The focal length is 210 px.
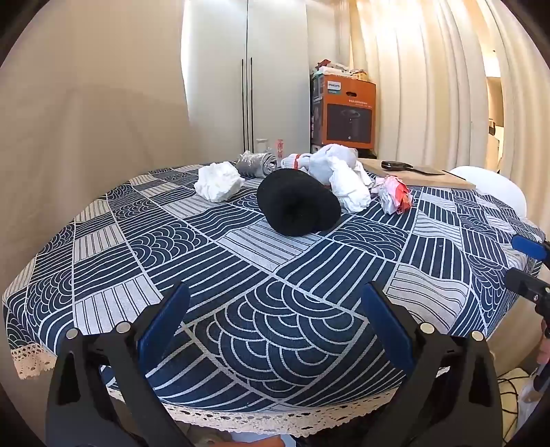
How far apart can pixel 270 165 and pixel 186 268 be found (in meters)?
0.303

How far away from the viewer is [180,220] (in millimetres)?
240

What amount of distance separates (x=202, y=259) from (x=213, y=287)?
0.126 feet

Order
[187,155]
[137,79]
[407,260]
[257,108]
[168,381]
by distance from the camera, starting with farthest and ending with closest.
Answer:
[257,108] → [187,155] → [137,79] → [407,260] → [168,381]

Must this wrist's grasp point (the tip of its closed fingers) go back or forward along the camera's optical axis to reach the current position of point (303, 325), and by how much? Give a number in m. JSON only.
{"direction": "back", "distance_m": 0.020}

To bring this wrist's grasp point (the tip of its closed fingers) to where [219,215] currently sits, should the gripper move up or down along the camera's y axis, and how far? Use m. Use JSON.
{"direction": "up", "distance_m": 0.046}

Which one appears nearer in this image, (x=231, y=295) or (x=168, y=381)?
(x=168, y=381)

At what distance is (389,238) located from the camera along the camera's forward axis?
19.6cm

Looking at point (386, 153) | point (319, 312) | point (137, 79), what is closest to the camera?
point (319, 312)

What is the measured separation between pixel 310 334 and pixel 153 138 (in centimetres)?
72.9

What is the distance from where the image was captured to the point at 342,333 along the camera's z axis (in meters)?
0.103

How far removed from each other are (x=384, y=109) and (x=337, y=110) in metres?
0.356

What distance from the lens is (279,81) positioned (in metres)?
1.373

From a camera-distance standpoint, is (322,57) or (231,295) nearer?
(231,295)

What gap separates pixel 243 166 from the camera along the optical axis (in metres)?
0.416

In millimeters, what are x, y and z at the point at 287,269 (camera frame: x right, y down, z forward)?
(10, 35, 159)

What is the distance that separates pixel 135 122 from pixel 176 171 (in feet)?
0.657

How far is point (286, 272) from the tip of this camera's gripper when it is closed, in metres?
0.028

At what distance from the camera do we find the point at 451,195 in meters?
0.345

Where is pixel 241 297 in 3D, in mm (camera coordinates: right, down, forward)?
(-22, 48, 132)

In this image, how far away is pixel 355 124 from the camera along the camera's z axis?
1.341 metres

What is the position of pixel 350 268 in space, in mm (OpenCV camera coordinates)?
(60, 35, 158)

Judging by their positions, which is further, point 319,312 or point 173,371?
point 319,312

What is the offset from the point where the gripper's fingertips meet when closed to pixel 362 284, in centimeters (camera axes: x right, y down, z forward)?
(6.4, 0.9, 0.9)

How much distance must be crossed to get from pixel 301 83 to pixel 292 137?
1.534 ft

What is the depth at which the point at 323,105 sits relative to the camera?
4.149 ft

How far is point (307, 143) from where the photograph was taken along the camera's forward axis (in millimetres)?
1632
